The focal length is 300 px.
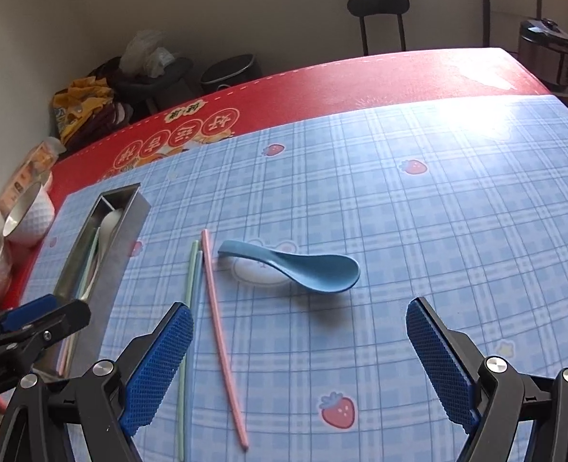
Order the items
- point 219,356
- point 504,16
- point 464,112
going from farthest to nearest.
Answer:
point 504,16, point 464,112, point 219,356

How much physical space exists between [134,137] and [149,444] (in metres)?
0.583

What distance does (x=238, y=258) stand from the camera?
0.955ft

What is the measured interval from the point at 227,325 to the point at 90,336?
0.165 meters

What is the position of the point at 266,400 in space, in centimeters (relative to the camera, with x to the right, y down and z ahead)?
(-1.5, 13.0, 20.1)

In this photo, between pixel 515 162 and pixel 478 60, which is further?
pixel 478 60

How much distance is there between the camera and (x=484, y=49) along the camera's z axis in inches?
16.57

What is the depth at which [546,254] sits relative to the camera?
0.188 meters

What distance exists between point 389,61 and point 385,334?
48.1 cm

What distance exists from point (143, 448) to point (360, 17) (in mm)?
1339

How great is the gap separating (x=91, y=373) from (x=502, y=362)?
0.389 feet

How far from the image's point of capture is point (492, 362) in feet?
0.207

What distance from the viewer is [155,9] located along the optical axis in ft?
2.986

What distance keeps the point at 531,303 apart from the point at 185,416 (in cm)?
30.3

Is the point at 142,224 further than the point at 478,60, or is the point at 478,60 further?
the point at 478,60

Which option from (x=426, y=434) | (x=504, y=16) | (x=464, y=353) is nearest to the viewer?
(x=464, y=353)

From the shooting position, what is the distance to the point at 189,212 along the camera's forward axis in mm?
356

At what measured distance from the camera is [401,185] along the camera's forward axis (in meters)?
0.285

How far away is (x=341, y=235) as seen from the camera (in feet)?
0.888

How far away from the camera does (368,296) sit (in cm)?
22.9

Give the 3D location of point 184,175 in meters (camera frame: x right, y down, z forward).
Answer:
(-0.144, -0.080, 0.408)

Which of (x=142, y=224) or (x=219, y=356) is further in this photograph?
(x=142, y=224)

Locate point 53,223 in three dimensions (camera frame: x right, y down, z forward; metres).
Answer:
(-0.487, -0.015, 0.485)
